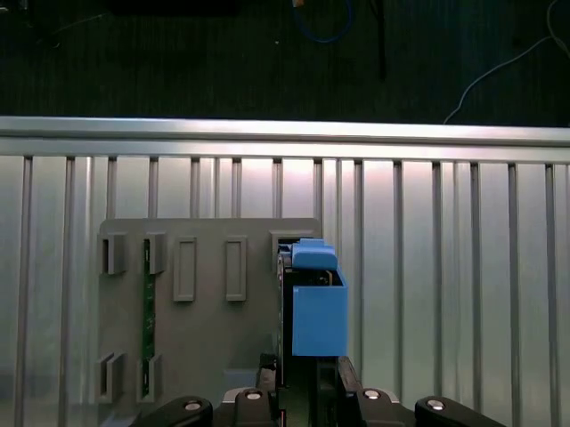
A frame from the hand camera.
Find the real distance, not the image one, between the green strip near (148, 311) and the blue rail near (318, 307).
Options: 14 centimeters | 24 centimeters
24 centimeters
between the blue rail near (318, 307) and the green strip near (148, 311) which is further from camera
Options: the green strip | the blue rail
the green strip
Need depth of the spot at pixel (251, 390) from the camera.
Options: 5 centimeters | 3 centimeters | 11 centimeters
11 centimeters
